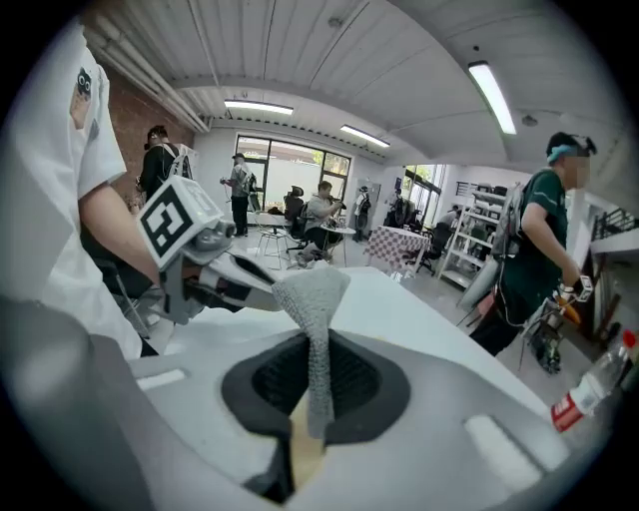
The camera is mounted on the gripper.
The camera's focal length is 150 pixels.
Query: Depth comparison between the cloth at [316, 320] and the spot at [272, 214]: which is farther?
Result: The spot at [272, 214]
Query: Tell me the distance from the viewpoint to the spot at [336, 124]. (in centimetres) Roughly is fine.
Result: 297 centimetres
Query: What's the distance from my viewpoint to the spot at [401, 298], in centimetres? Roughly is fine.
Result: 41 centimetres
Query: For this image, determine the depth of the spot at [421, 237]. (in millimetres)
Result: 2241 millimetres
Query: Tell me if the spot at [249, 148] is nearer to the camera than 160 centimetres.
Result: No
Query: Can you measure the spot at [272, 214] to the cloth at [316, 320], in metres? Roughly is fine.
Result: 4.25 metres
